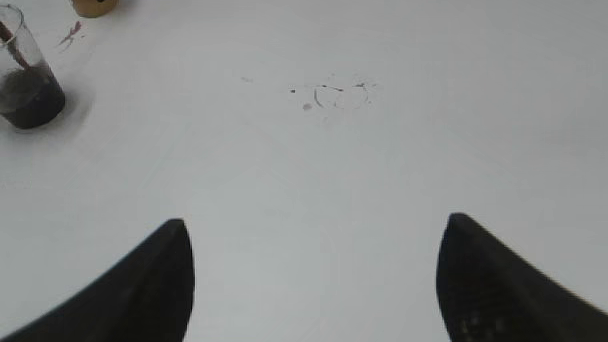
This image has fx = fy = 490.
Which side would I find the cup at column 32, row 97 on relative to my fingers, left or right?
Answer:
left
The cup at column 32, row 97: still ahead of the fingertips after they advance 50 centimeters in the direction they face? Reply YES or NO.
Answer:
NO
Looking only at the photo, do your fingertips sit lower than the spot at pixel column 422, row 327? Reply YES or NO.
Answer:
NO
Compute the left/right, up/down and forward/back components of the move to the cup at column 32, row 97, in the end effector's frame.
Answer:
24.2 centimeters to the left, 5.9 centimeters down, 31.9 centimeters forward
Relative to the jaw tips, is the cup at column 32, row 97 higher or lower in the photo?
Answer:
higher
